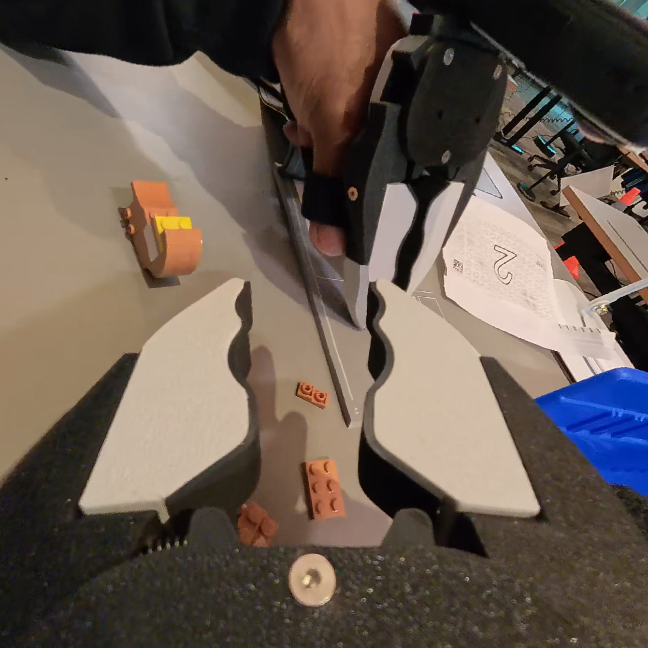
1. What is the range offset of the surface at (442, 76) behind the surface at (207, 471)? Report lengths in centimeters.
~9.1 centimetres
2. How far from the surface at (180, 350) is the surface at (207, 471)? Report lengths in centimeters.
~3.5 centimetres
3. Depth ordering question: the surface at (586, 76) in front of the surface at (195, 274) relative to the camera? (Y/N)
Y
4. How far does the camera sit from the surface at (180, 350)? Report lengths in centimeters.
~9.2 centimetres
5. quick q: the surface at (552, 375) under 22 centimetres from the cam? (Y/N)
N
6. For this image, determine the depth of the surface at (424, 17). Report lengths in centimeters.
~14.8 centimetres
